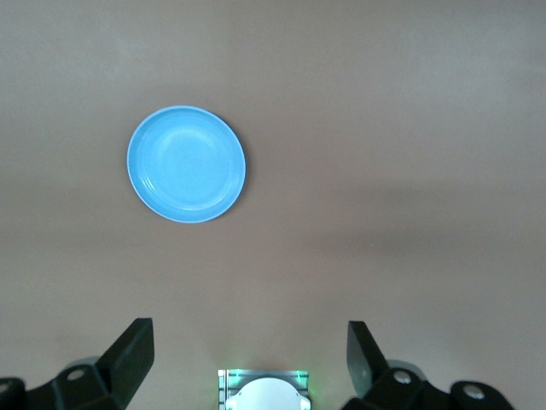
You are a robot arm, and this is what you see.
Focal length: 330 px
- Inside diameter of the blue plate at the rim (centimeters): 18.7 cm
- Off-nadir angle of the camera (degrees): 17 deg
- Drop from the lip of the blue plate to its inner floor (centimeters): 1.6 cm
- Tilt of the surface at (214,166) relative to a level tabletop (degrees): 3 deg
